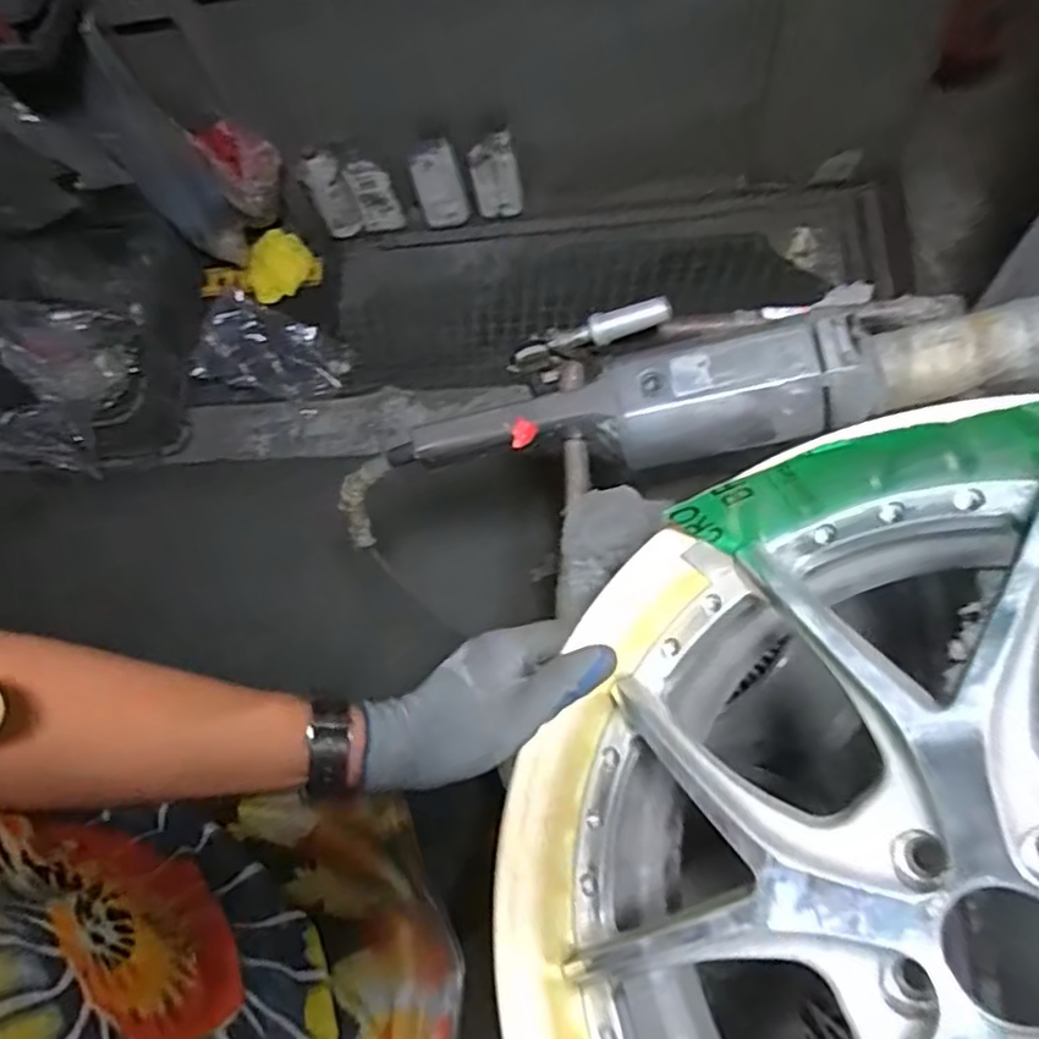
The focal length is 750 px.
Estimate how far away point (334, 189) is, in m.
1.51
